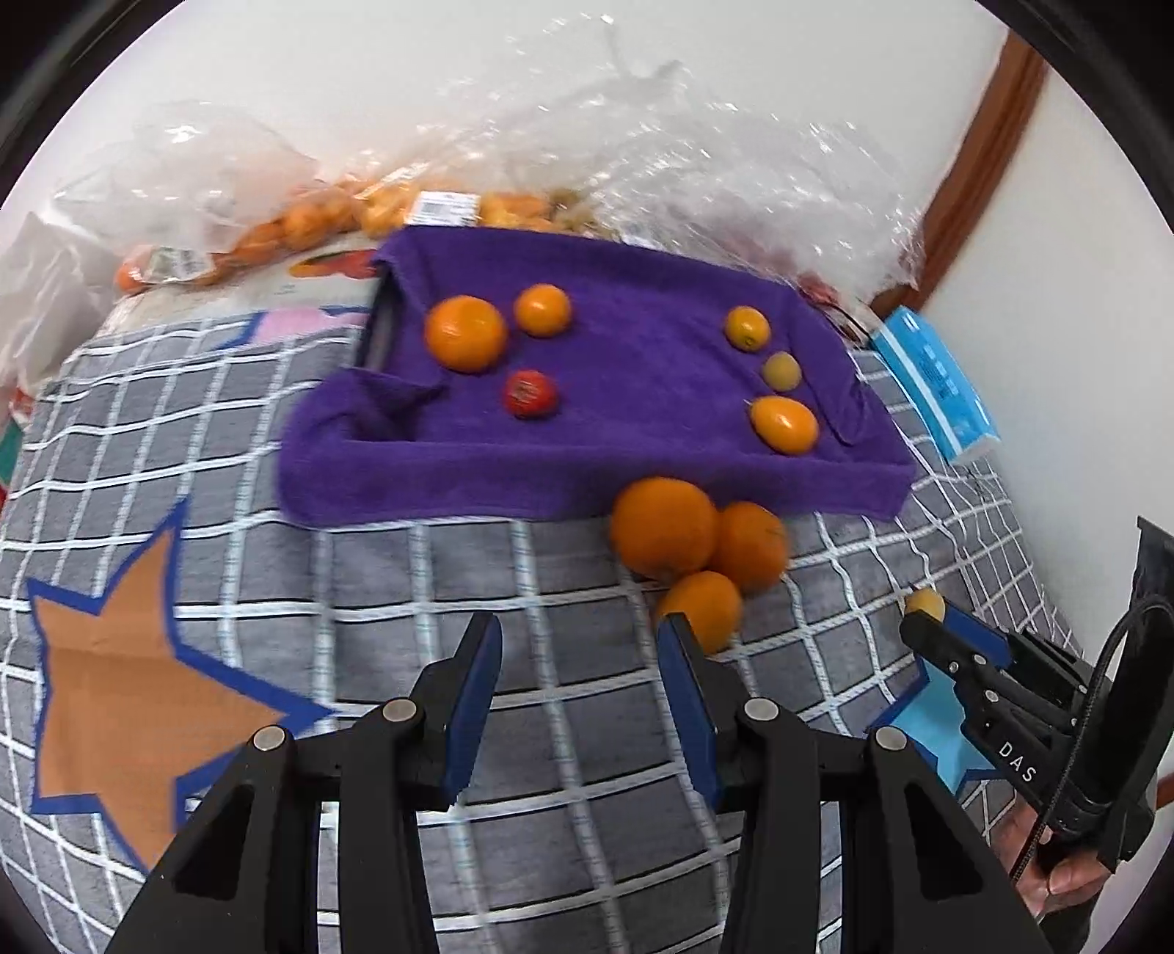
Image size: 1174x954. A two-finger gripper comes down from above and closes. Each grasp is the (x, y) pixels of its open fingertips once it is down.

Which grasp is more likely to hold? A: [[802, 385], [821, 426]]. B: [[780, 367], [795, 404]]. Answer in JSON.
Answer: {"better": "B", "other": "misses"}

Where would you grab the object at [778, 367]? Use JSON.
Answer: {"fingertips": [[751, 361], [803, 398]]}

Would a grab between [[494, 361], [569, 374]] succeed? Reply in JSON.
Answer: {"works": false, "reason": "misses"}

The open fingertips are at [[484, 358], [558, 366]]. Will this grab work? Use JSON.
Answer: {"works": false, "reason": "misses"}

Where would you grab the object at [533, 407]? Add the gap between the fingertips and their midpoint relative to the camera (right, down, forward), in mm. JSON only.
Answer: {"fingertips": [[488, 401], [569, 411]], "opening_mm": 40, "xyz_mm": [-25, -50, 215]}

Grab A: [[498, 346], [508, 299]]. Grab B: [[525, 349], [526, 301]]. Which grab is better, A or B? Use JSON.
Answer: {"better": "B", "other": "slips"}

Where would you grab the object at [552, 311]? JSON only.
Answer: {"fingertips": [[512, 299], [573, 354]]}

